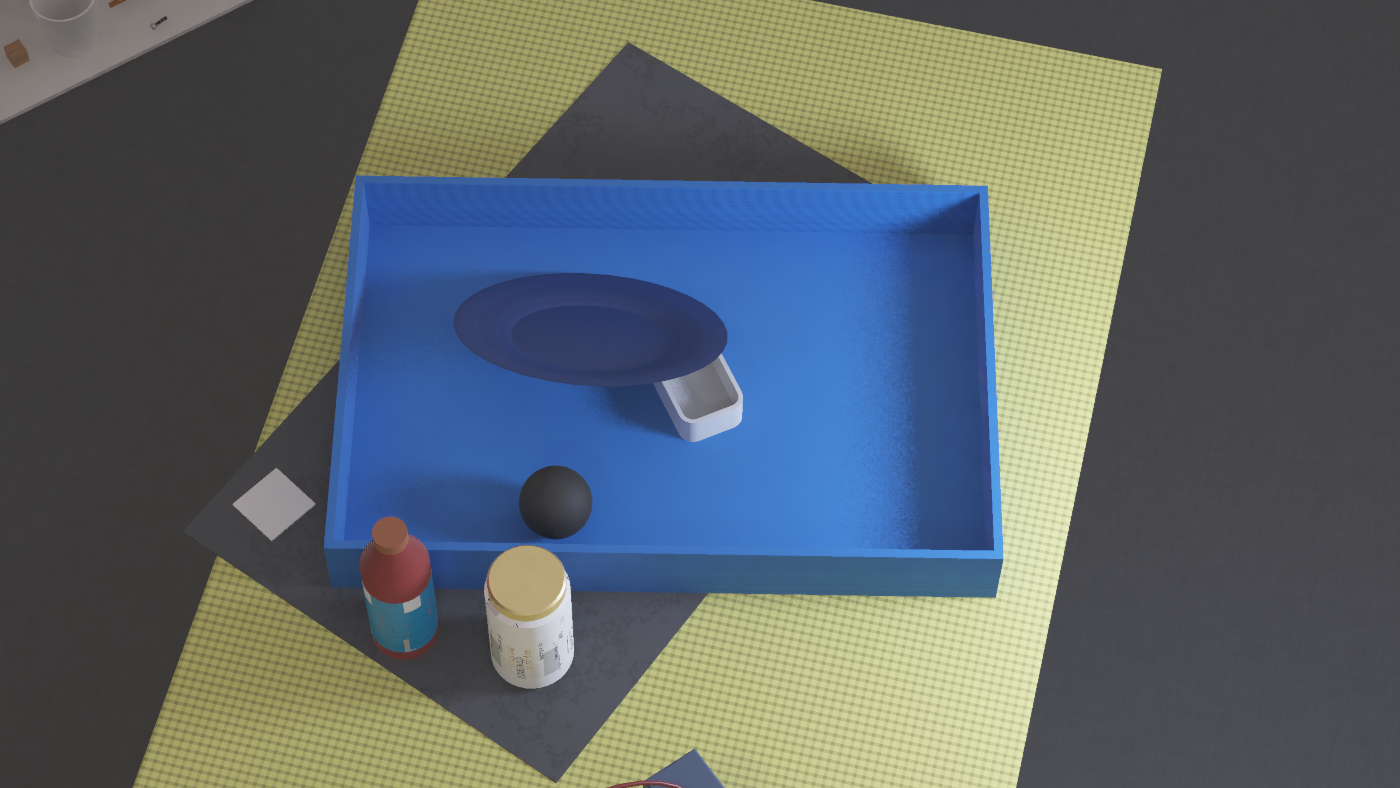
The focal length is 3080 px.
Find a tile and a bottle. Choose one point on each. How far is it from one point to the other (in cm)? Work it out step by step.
Tile: at (274, 504), depth: about 282.6 cm
Bottle: at (399, 591), depth: about 263.8 cm
Difference in the image plane: about 14.9 cm
Depth difference = 282.6 - 263.8 = 18.8 cm
Distance = sqrt(difference in the image plane^2 + depth difference^2) = sqrt(14.9^2 + 18.8^2) = 24.0 cm
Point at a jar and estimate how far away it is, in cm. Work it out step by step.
Location: (529, 616)
Edges: (487, 621), (571, 611)
Apparent size = sqrt((571 - 487)^2 + (621 - 611)^2) = 85 px
Physical size: about 7.3 cm
Distance from the camera = focal length * physical size / apparent size = 3080 * 7.3 / 85 = 264.5 cm
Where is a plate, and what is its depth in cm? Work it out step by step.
Location: (590, 329)
Edges: (455, 329), (725, 329)
Apparent size = 725 - 455 = 270 px
Physical size: about 25.1 cm
Distance from the camera = focal length * physical size / apparent size = 3080 * 25.1 / 270 = 286.3 cm
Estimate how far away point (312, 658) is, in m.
2.750
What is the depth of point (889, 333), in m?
2.926
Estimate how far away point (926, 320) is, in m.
2.934
